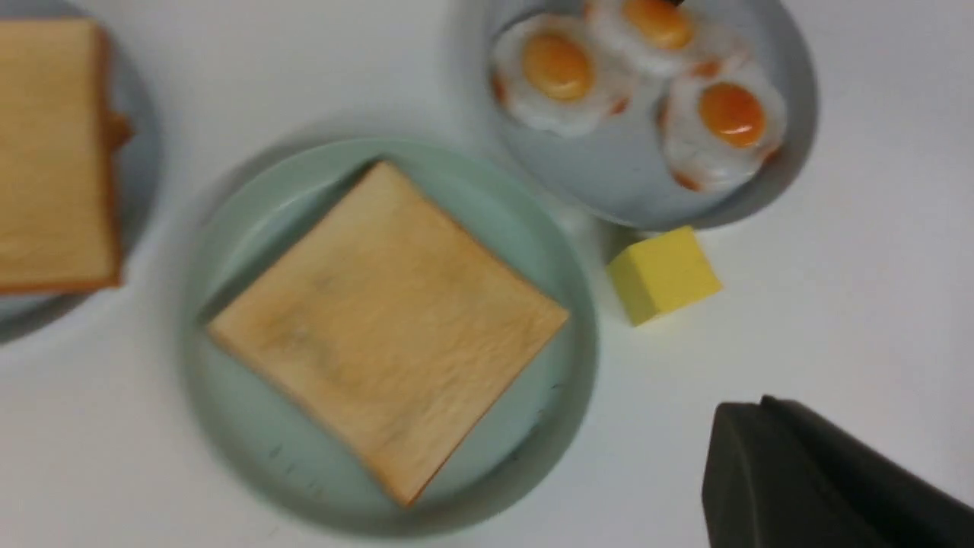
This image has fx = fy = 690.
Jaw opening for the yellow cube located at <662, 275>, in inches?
1.8 in
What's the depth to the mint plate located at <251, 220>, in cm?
About 32.5 cm from the camera.
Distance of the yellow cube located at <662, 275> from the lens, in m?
Approximately 0.319 m.
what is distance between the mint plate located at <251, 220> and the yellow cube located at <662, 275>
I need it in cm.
It comes to 19.4 cm.
